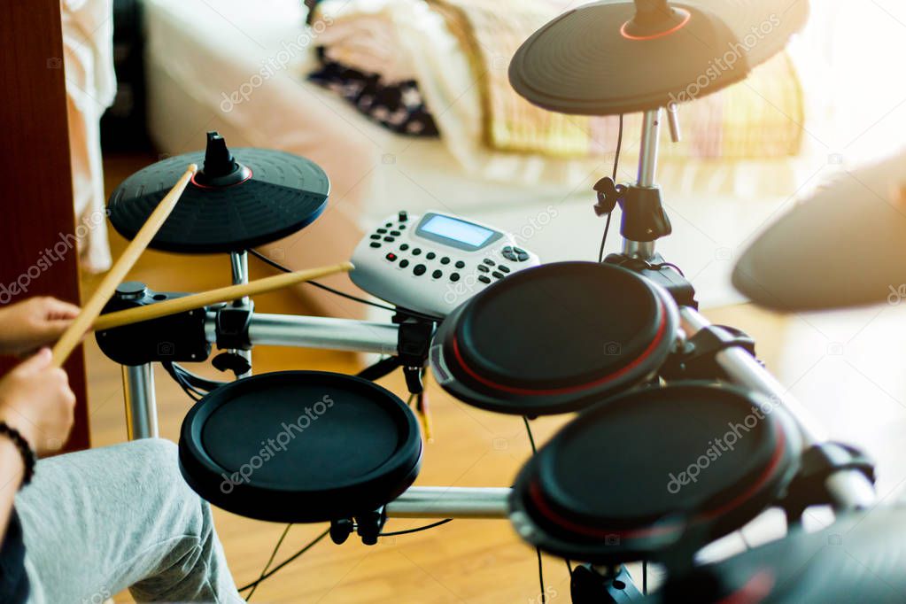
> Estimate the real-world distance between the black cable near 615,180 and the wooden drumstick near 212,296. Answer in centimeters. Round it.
Approximately 51 centimeters.
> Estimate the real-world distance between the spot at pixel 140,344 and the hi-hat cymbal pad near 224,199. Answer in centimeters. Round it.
Approximately 20 centimeters.
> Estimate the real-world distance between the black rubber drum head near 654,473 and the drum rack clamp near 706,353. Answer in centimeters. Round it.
Approximately 26 centimeters.
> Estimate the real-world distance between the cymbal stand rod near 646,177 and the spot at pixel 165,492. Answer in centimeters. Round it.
Approximately 64 centimeters.
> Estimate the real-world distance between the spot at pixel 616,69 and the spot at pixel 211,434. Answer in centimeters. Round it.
Approximately 54 centimeters.
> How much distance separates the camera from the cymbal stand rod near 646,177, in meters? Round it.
Roughly 1.54 meters.
